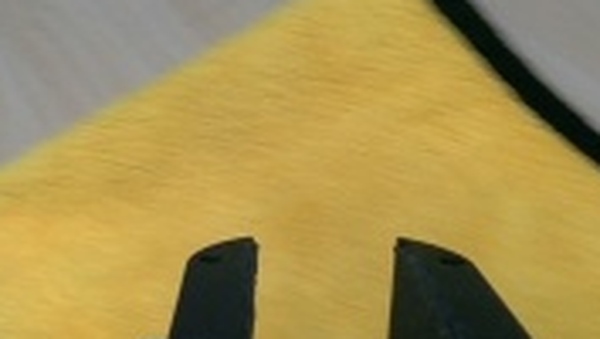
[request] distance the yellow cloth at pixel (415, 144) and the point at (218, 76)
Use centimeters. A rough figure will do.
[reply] Approx. 5 centimeters.
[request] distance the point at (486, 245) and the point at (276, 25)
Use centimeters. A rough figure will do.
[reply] Approx. 8 centimeters.
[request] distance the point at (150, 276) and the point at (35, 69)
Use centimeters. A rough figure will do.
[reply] Approx. 9 centimeters.
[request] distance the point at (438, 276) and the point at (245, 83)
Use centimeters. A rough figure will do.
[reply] Approx. 11 centimeters.
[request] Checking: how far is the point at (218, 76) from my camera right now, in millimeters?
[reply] Approx. 195 millimeters.
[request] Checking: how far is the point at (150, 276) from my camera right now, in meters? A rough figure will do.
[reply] Approx. 0.17 meters.
